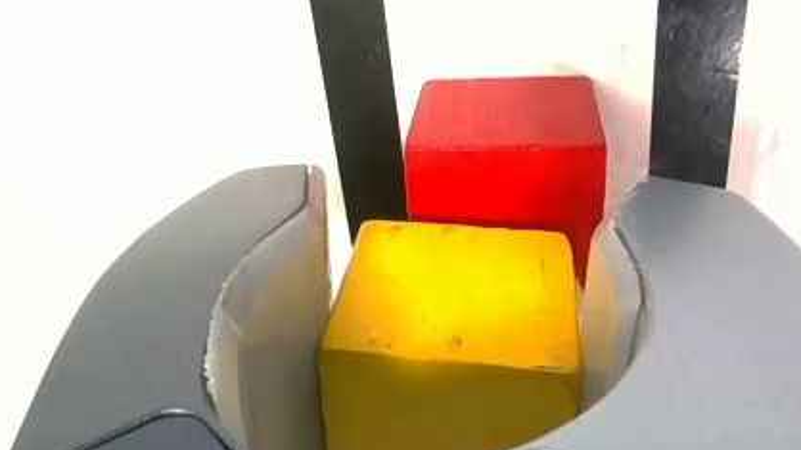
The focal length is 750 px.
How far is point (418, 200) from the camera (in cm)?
15.3
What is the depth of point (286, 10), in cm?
18.3
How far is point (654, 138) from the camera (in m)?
0.180
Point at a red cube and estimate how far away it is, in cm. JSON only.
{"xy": [506, 154], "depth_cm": 14.6}
